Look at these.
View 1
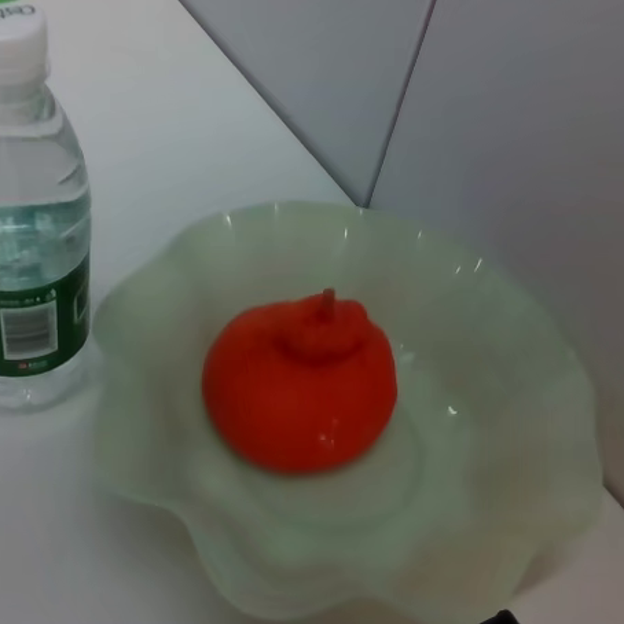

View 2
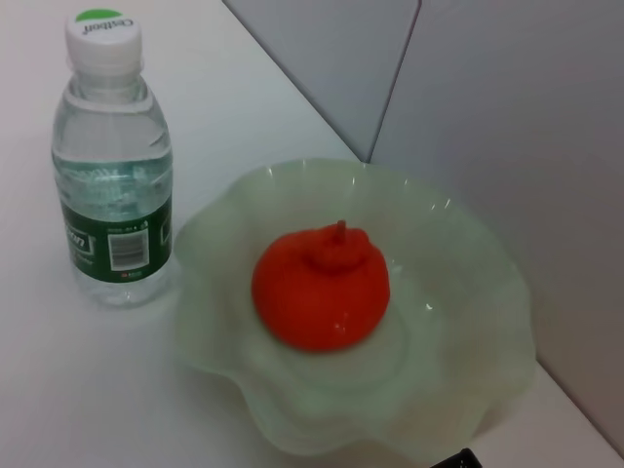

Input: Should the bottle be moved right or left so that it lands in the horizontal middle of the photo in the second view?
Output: right
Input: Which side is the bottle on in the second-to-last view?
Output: left
